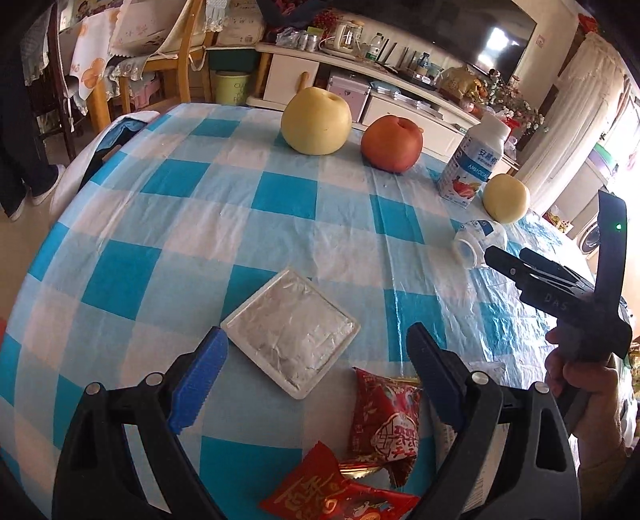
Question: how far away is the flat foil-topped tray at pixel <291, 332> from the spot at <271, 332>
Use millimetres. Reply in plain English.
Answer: The vector from the spot at <271, 332> to the flat foil-topped tray at pixel <291, 332> has a length of 12 millimeters.

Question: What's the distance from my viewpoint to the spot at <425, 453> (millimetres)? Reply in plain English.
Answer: The depth of the spot at <425, 453> is 113 millimeters.

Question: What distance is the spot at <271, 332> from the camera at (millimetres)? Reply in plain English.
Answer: The range from the camera to the spot at <271, 332> is 134 millimeters.

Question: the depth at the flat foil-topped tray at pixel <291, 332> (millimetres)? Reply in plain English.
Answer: Looking through the camera, the flat foil-topped tray at pixel <291, 332> is about 137 millimeters away.

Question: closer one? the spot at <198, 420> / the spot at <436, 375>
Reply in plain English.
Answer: From the camera's viewpoint, the closer of the spot at <198, 420> and the spot at <436, 375> is the spot at <436, 375>.

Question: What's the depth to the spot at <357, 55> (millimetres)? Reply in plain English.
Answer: The distance from the camera to the spot at <357, 55> is 975 millimeters.

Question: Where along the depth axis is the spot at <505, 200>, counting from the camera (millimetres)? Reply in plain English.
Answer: The spot at <505, 200> sits 277 millimeters from the camera.

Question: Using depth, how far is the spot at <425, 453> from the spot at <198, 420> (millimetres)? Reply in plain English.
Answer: As the crow flies, the spot at <425, 453> to the spot at <198, 420> is 144 millimeters.

